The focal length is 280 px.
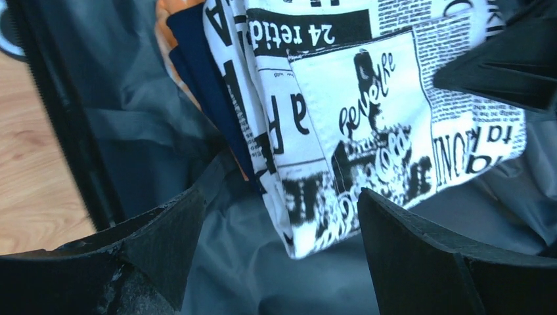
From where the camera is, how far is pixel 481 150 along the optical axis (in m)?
0.239

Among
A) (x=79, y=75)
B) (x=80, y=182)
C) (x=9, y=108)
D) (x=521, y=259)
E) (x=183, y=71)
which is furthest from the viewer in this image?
(x=9, y=108)

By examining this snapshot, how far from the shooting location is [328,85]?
218mm

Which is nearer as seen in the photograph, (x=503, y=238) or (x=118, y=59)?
(x=118, y=59)

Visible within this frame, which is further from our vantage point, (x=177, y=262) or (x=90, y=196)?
(x=90, y=196)

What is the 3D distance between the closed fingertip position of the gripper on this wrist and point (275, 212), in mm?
81

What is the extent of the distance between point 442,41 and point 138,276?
25.9 centimetres

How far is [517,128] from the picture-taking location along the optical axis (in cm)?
23.1

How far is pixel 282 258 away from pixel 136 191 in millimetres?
158

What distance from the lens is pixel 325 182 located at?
8.30 inches

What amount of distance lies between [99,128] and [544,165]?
16.01 inches

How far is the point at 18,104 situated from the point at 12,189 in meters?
0.081

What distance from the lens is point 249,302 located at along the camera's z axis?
0.279 m

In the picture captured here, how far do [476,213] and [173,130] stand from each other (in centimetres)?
33.0

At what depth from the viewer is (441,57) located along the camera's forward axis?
9.02 inches

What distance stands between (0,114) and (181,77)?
17.9cm

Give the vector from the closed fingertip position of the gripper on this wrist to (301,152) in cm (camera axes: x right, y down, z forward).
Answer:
(1.5, -2.3, 5.9)

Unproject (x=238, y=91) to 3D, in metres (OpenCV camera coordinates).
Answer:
(-0.033, -0.052, 0.211)

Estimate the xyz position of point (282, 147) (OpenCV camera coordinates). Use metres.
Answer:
(-0.001, -0.010, 0.206)

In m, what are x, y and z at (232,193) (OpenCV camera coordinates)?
(-0.051, 0.033, 0.284)

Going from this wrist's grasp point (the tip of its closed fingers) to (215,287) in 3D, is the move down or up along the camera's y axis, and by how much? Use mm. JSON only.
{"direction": "down", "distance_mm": 100}

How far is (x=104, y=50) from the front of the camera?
23.7cm

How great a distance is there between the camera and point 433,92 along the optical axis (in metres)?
0.236

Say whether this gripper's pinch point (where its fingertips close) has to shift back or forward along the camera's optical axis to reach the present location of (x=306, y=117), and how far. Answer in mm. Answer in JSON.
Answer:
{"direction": "forward", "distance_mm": 62}

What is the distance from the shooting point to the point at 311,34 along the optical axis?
214mm

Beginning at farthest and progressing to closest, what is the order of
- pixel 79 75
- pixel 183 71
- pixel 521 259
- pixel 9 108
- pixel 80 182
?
pixel 9 108 > pixel 183 71 > pixel 79 75 > pixel 80 182 > pixel 521 259
